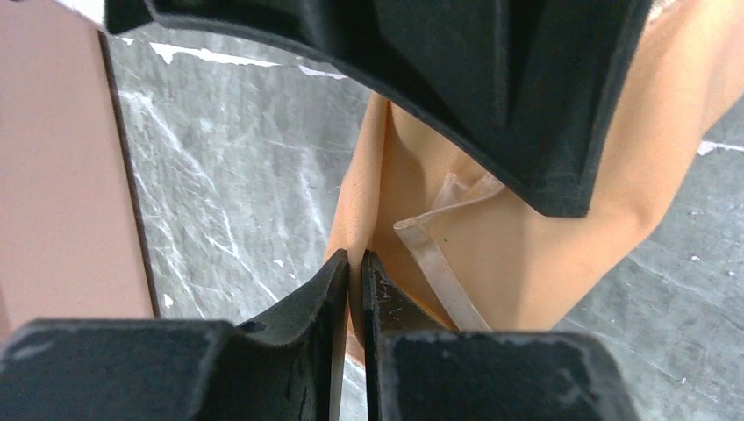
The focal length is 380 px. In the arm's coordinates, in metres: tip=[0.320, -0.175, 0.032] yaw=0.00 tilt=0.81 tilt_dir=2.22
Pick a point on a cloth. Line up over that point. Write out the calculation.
Cloth: at (497, 265)
Where the gripper would land: (384, 241)
Gap right in the picture ≈ 0.051 m
Gap up in the picture ≈ 0.003 m
Picture right, in the arm's axes = (cos(yaw), sin(yaw)) = (cos(0.00), sin(0.00)) = (1.000, 0.000)
Picture up, in the arm's axes = (-sin(yaw), cos(yaw)) = (0.000, 1.000)
Move = gap right * picture right + gap up * picture up = 0.051 * (1.000, 0.000) + 0.003 * (0.000, 1.000) = (0.051, 0.003) m
Target = tip + move = (0.320, -0.175) + (0.051, 0.003) = (0.371, -0.172) m
Distance to move = sqrt(0.051^2 + 0.003^2) = 0.051 m
Lined up already (within 0.02 m)? 0.051 >= 0.02, so no
